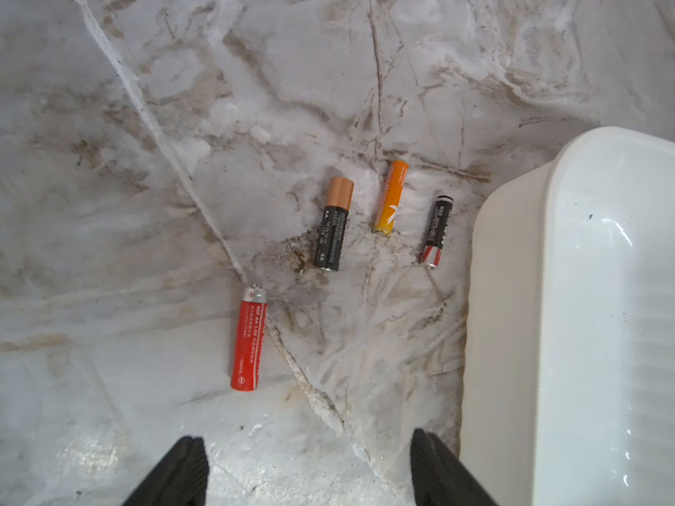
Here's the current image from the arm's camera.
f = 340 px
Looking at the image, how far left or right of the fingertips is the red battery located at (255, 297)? 3 cm left
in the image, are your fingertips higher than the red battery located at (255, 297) No
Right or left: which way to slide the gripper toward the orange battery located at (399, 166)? Right
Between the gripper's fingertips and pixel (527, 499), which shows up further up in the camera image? The gripper's fingertips
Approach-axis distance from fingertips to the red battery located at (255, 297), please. 9 cm
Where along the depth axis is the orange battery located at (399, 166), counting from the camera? 20 cm
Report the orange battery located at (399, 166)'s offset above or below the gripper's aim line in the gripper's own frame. 4 cm up
